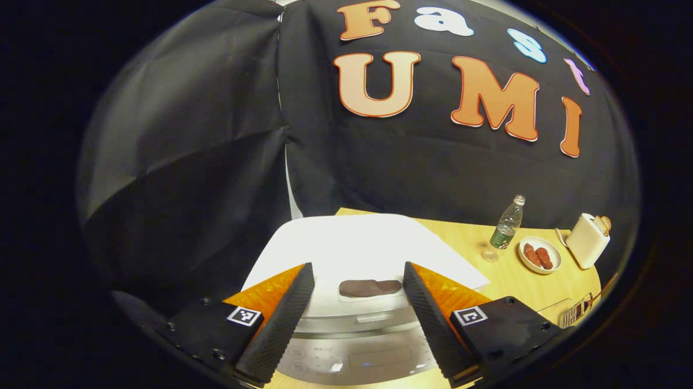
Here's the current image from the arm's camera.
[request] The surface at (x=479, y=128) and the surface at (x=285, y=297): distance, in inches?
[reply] ~27.9 in
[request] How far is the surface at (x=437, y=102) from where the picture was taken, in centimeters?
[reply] I'd estimate 51.0 cm.
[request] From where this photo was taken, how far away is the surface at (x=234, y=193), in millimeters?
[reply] Estimated at 602 mm.
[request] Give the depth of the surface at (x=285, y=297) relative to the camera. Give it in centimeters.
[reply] The camera is 9.7 cm from the surface at (x=285, y=297).
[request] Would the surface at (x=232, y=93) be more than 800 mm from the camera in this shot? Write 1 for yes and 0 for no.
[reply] 0
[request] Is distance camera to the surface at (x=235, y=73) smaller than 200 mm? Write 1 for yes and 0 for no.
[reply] 0
